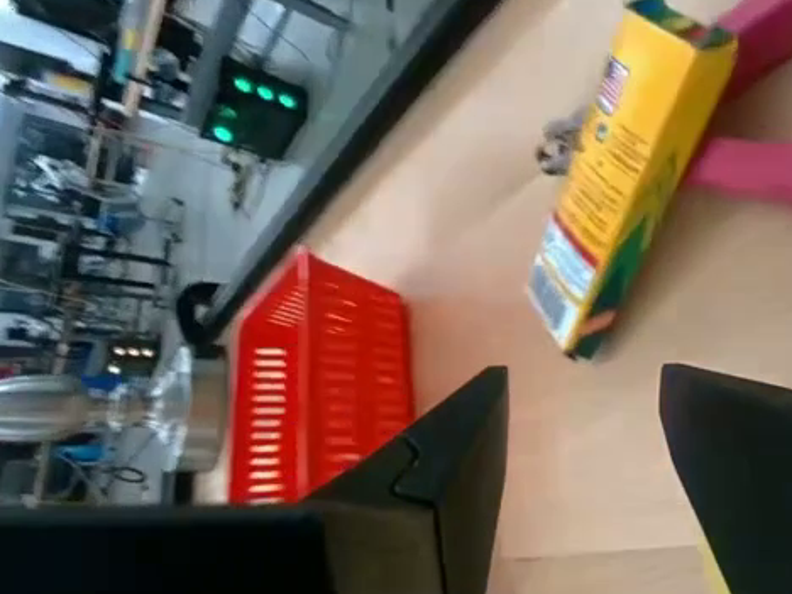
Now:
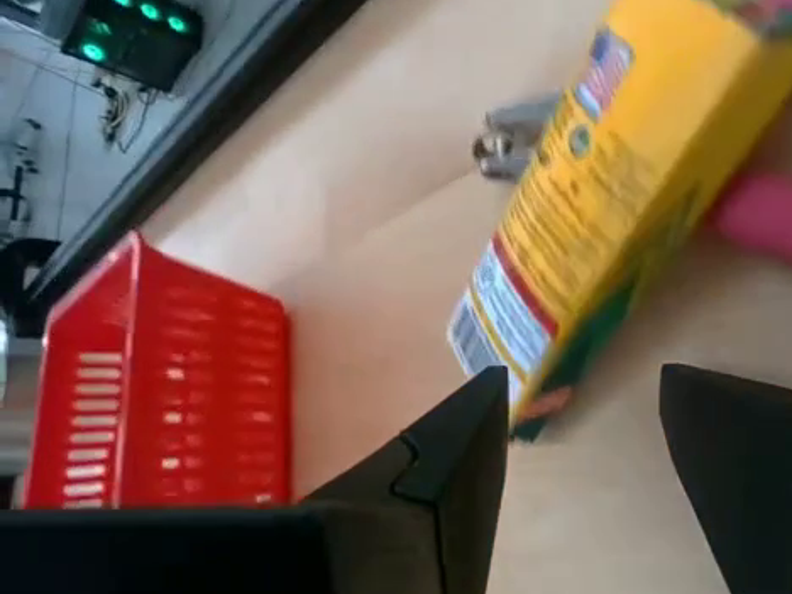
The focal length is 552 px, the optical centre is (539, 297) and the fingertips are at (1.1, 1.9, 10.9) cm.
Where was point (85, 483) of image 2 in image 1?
[265, 447]
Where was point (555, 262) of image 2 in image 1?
[592, 216]
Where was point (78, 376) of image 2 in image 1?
[258, 367]
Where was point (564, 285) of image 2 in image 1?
[599, 231]
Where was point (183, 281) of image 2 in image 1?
[336, 280]
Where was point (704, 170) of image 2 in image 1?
[679, 139]
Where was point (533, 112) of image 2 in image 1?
[579, 120]
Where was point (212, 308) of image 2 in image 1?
[355, 302]
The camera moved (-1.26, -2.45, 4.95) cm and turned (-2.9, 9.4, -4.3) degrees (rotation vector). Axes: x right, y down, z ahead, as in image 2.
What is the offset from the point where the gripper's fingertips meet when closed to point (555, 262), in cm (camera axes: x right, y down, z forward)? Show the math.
Match in image 1: (592, 216)
Lens distortion: small
Without the rotation = (592, 216) rotated by (2.9, -9.4, 4.3) degrees = (508, 188)
Parallax in y = 188 - 262 = -74 px
Pixels from centre = 188 - 297 = -109 px
Depth = (focal length * move down - pixels from centre * move ahead) / parallax = (552 * (-2.45) - (-109) * 4.95) / (-74) = (-1352.4 - (-539.55)) / (-74) = -812.85 / (-74) = 11.0 cm
Right of the camera = (x - centre x) * depth / focal length = (555 - 539) * 11.0 / 552 = 0.3 cm
Down from the camera = (y - centre y) * depth / focal length = (262 - 297) * 11.0 / 552 = -0.7 cm
Offset = (right, down, depth) - fingertips = (0.3, -0.7, 11.0) - (1.1, 1.9, 10.9) = (-0.8, -2.6, 0.1) cm
Would closing now pinch that exact spot? no
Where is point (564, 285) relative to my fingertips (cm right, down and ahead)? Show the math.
Match in image 1: (599, 231)
Lens distortion: small
Without the rotation = (599, 231) rotated by (2.9, -9.4, 4.3) degrees = (514, 204)
Parallax in y = 204 - 285 = -81 px
Pixels from centre = 204 - 297 = -93 px
Depth = (focal length * move down - pixels from centre * move ahead) / parallax = (552 * (-2.45) - (-93) * 4.95) / (-81) = (-1352.4 - (-460.35)) / (-81) = -892.05 / (-81) = 11.0 cm
Right of the camera = (x - centre x) * depth / focal length = (564 - 539) * 11.0 / 552 = 0.5 cm
Down from the camera = (y - centre y) * depth / focal length = (285 - 297) * 11.0 / 552 = -0.2 cm
Offset = (right, down, depth) - fingertips = (0.5, -0.2, 11.0) - (1.1, 1.9, 10.9) = (-0.6, -2.1, 0.1) cm
Would closing now pinch that exact spot? no
